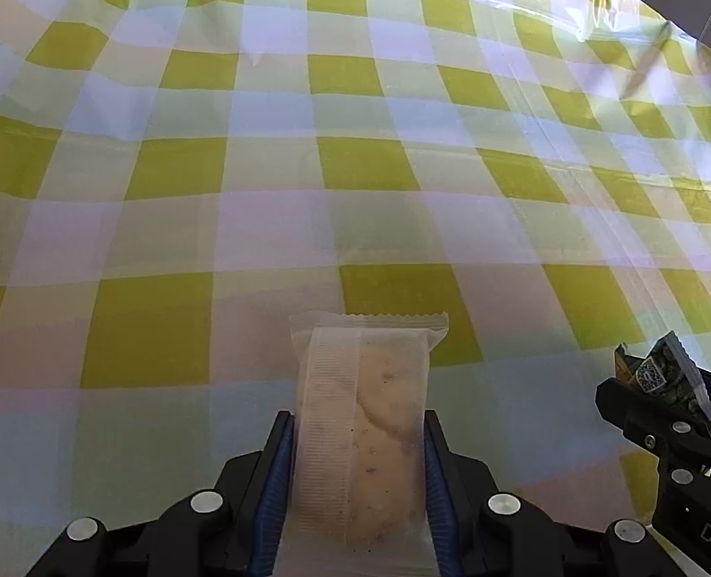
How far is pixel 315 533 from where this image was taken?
9.5 centimetres

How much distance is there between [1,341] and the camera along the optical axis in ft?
0.461

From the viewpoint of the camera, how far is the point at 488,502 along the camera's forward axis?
73mm

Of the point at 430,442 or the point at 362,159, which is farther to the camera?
the point at 362,159

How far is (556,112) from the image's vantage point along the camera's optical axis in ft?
1.118

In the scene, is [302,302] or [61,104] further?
[61,104]

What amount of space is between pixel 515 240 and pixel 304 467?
0.180 metres

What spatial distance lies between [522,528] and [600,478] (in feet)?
0.381

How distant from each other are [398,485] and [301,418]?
0.107 feet

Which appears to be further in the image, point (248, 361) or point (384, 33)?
point (384, 33)

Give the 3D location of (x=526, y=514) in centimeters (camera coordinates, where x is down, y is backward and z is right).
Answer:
(4.3, -6.8, 3.3)

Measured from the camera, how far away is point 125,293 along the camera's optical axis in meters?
0.169

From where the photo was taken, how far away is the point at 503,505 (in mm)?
72

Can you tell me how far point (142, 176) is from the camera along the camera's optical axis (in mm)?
215

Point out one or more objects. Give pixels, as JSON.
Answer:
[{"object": "clear-wrapped pastry", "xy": [365, 432]}]

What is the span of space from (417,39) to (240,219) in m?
0.263

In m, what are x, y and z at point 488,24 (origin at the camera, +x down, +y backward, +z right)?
(-0.282, -0.365, 0.138)

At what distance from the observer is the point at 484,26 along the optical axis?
363 millimetres
